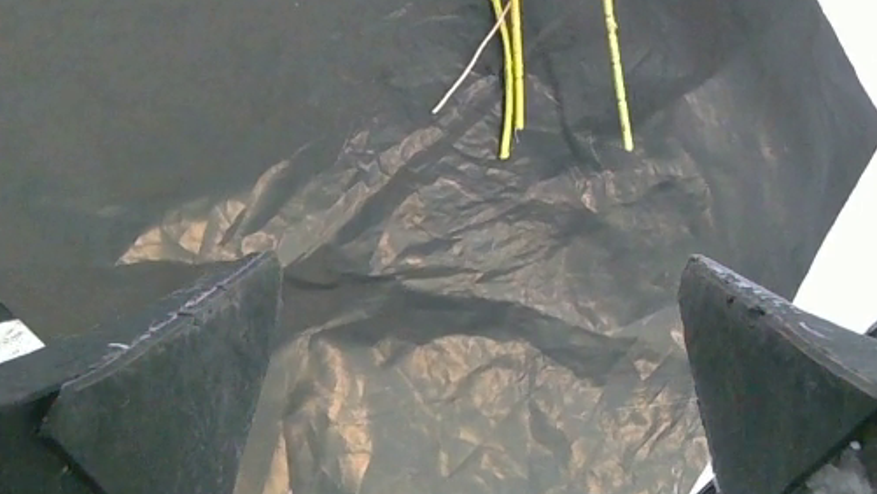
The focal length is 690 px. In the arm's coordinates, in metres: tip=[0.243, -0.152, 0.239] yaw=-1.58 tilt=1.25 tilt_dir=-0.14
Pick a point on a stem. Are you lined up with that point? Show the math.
Stem: pixel (627, 128)
Going straight down, the gripper lands at: (310, 359)
Offset right in the image ≈ 0.190 m
Offset up in the image ≈ 0.157 m
Image right, in the arm's axes = (cos(yaw), sin(yaw)) = (cos(-1.58), sin(-1.58)) = (-0.009, -1.000)
Image up, in the arm's axes = (-sin(yaw), cos(yaw)) = (1.000, -0.009)
Move = offset right × image right + offset up × image up = 0.190 × (-0.009, -1.000) + 0.157 × (1.000, -0.009) = (0.155, -0.191) m
Target = tip + move = (0.243, -0.152) + (0.155, -0.191) = (0.398, -0.343) m
Length of the move = √(0.155² + (-0.191)²) = 0.246 m
Lined up (within 0.02 m)? 0.246 ≥ 0.02, so no
